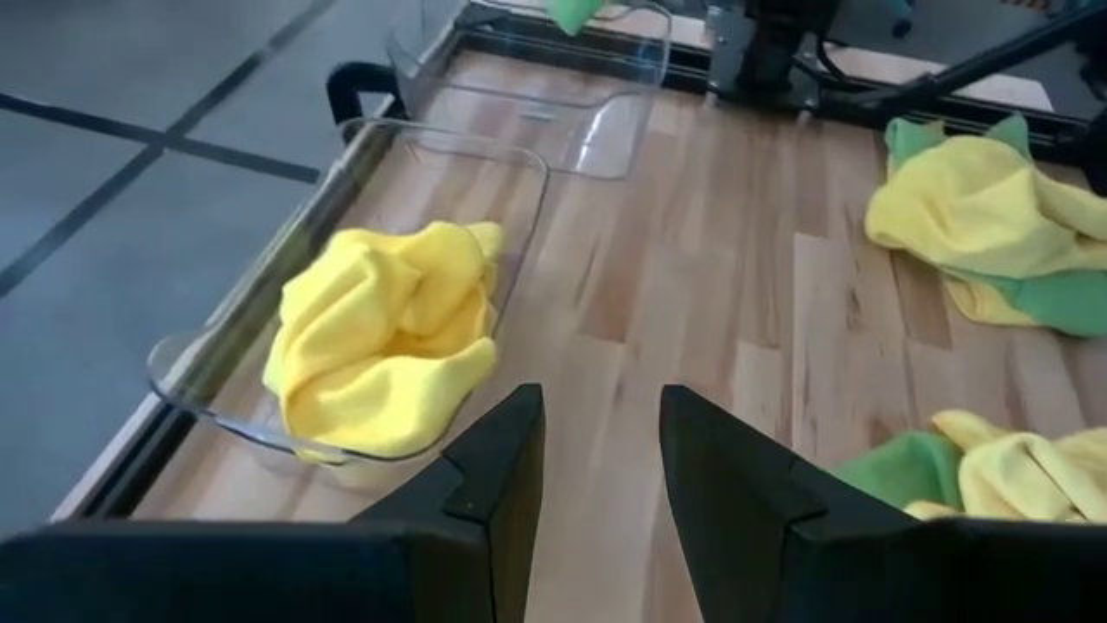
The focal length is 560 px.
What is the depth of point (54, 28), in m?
2.307
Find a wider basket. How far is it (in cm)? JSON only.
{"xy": [566, 111], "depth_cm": 63.2}
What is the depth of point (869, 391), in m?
0.434
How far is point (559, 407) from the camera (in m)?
0.412
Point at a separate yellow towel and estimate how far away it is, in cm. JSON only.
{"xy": [383, 353], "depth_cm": 34.4}
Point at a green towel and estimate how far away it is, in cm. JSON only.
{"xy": [905, 473], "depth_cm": 37.8}
